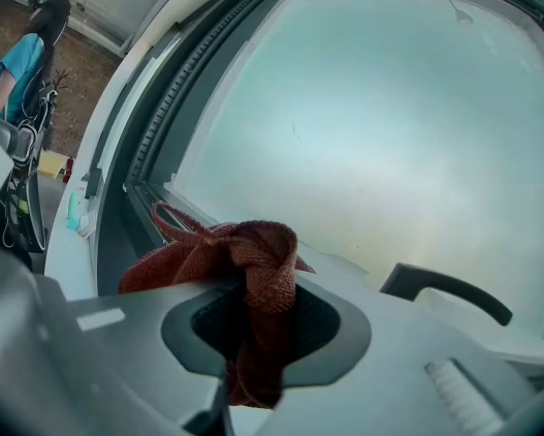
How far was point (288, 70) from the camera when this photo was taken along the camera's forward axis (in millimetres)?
171

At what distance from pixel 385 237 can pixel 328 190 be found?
0.223ft

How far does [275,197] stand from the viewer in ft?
0.56

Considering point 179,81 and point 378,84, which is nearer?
point 378,84

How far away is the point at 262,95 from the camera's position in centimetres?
18.8

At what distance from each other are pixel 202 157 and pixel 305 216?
0.643ft

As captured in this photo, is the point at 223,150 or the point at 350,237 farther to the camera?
the point at 223,150

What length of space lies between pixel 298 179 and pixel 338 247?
0.260 feet

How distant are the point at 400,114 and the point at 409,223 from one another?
0.11 m

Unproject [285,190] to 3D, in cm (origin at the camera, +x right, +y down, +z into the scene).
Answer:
(1.5, -3.0, 16.5)

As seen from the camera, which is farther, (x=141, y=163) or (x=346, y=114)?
(x=141, y=163)

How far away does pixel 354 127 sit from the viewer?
0.13 metres

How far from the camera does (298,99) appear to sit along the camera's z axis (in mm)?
162

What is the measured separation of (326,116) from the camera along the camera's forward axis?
0.481 ft

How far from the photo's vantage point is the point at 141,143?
0.19 m

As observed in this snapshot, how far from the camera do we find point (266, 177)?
177mm

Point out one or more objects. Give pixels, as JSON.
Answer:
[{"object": "dark red woven cloth", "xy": [252, 259]}]

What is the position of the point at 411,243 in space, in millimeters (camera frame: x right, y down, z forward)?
(122, 26, 111)
